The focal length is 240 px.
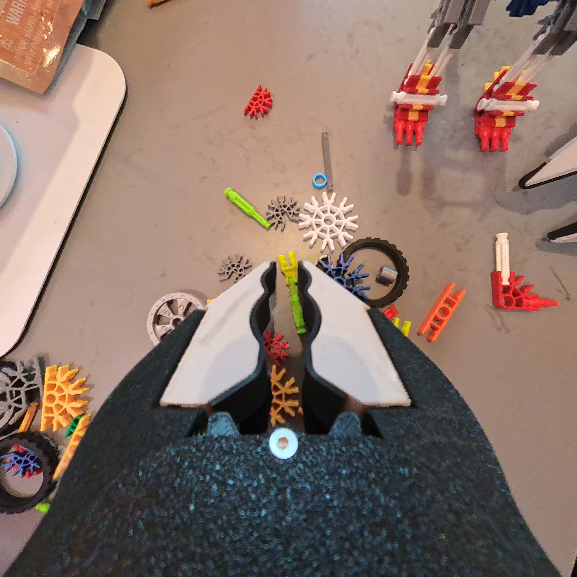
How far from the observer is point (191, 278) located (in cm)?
16.0

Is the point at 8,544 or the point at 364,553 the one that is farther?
the point at 8,544

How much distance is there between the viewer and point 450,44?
12.6cm

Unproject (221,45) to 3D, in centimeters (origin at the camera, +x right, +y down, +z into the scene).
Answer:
(-4.8, -17.4, 17.4)

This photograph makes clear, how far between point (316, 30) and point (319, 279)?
191 millimetres

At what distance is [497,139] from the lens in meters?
0.157

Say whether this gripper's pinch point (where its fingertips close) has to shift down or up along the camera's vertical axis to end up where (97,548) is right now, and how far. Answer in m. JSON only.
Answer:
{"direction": "down", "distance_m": 0.057}

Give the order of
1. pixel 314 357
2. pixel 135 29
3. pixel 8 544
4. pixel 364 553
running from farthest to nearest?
pixel 135 29
pixel 8 544
pixel 314 357
pixel 364 553

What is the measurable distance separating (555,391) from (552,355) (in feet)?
0.071

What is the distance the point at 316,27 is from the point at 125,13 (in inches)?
5.51

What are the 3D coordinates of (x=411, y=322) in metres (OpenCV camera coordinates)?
(0.079, 0.022, 0.155)

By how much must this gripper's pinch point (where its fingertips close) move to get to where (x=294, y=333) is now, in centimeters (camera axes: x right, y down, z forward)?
(0.4, 4.4, 0.4)

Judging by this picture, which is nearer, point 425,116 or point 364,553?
point 364,553

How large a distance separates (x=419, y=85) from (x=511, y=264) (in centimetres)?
12.7

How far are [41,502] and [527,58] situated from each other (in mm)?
374

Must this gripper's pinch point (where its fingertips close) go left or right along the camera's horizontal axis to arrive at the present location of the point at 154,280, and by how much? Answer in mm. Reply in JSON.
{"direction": "left", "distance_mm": 89}

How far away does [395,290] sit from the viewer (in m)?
0.150

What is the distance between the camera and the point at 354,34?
0.567 feet

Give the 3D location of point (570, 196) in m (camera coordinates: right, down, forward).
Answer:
(0.187, -0.061, 0.160)

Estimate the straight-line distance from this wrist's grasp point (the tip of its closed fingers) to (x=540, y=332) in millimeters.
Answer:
165

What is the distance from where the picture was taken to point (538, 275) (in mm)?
156

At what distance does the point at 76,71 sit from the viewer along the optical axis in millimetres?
169

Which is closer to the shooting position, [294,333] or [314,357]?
[314,357]

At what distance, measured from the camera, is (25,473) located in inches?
5.66

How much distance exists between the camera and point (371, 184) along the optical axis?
0.537ft

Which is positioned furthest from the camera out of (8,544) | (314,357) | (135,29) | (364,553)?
(135,29)

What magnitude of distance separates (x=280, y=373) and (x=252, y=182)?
0.127 metres
